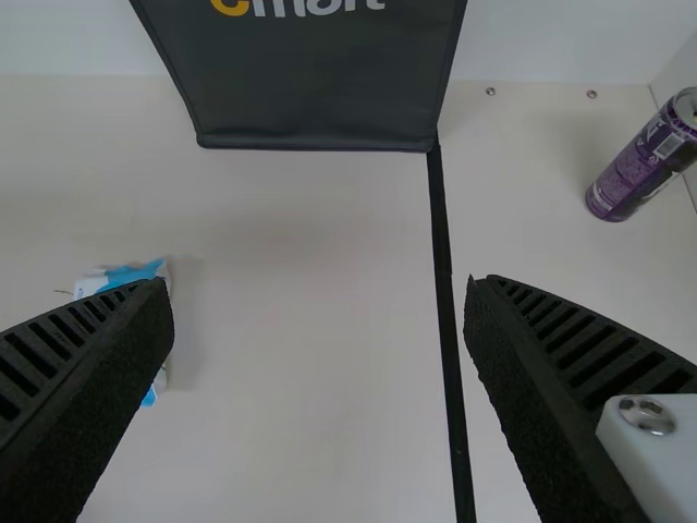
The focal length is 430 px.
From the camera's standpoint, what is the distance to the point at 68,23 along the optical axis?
526 millimetres

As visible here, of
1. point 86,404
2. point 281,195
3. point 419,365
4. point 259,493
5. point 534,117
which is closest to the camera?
point 86,404

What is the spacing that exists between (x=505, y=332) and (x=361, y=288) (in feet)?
1.236

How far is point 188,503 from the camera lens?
37.7 centimetres

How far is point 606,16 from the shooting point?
1.688 feet

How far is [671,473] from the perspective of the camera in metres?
0.053

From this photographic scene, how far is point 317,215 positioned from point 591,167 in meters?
0.352

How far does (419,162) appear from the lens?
53.5 cm

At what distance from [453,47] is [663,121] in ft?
0.670

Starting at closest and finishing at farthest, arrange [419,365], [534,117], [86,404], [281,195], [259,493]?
[86,404]
[259,493]
[419,365]
[281,195]
[534,117]

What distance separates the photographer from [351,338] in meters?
0.441

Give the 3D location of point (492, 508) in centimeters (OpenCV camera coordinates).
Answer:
(12.8, 22.0, 37.8)

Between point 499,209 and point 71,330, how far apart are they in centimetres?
48.9

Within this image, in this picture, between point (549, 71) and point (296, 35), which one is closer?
point (296, 35)

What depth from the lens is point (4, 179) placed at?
1.703 ft

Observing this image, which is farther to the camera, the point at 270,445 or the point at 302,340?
the point at 302,340

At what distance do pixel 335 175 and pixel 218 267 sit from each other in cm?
17.8

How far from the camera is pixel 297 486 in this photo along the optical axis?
15.10 inches

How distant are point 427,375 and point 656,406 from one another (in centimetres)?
37.8

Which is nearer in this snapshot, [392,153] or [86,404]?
[86,404]

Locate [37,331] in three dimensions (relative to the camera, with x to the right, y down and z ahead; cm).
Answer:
(-6.4, 1.4, 8.6)

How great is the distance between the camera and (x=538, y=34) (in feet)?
1.757

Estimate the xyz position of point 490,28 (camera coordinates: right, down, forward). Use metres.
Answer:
(0.177, -0.290, 0.530)
